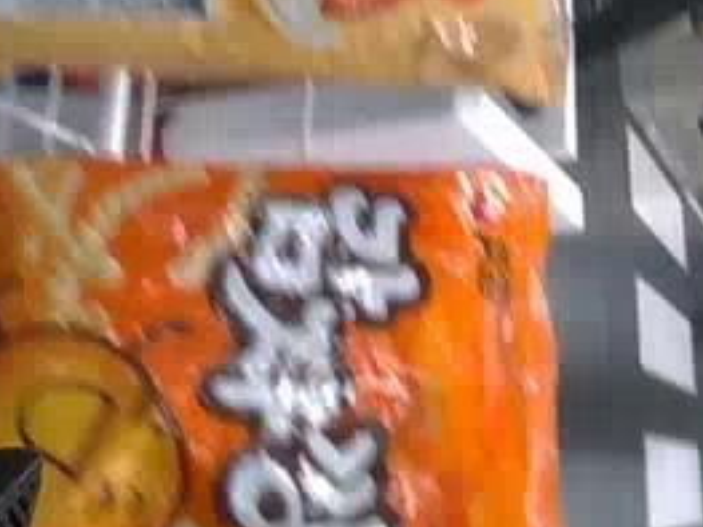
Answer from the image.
Input: What is the direct line distance between the orange bag at [231, 383] and pixel [126, 36]?
A) 68 mm
B) 127 mm
C) 19 mm
D) 36 mm
Output: B) 127 mm
Input: How far is pixel [388, 282] away from pixel [493, 480]?
A) 49 mm
B) 70 mm
Output: B) 70 mm
Input: From where this photo was taken, how far away is the orange bag at [231, 383]?
A) 661 mm
B) 322 mm
Output: B) 322 mm
Input: Pixel [493, 480] — depth?
A) 213 mm
B) 93 mm
C) 324 mm
D) 141 mm
Output: C) 324 mm
Input: What's the range from the camera to pixel [92, 349]?
A) 322 mm
B) 219 mm
C) 475 mm
D) 700 mm
Output: A) 322 mm
